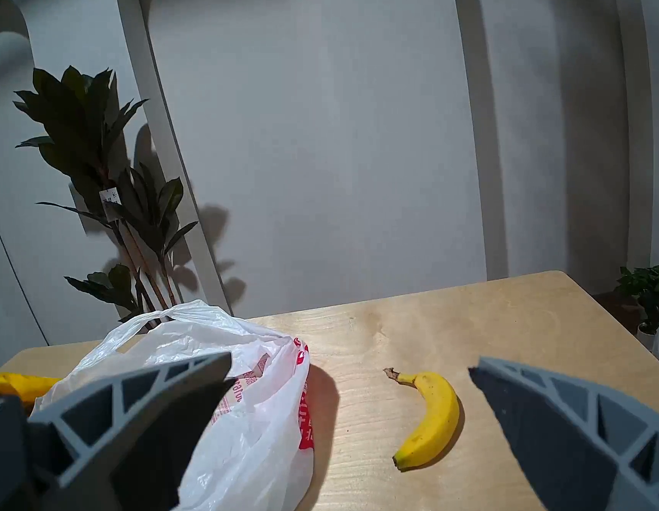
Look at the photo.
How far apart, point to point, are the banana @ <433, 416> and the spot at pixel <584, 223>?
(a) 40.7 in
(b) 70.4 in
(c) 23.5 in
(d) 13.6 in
(b)
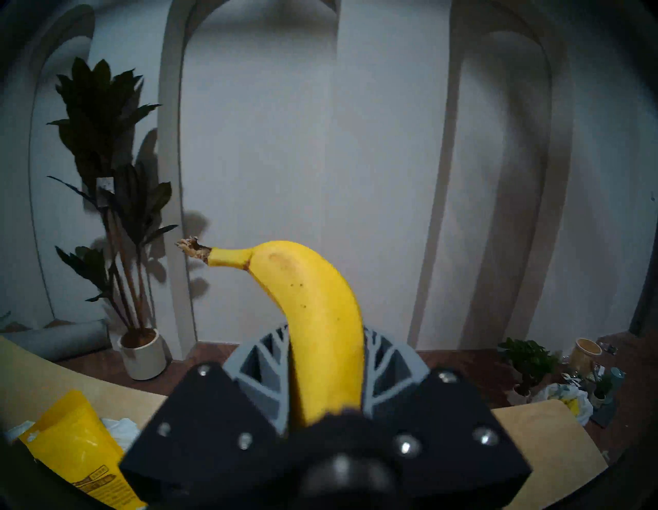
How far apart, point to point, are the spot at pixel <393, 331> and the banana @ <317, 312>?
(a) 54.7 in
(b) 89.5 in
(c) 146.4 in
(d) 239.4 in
(a)
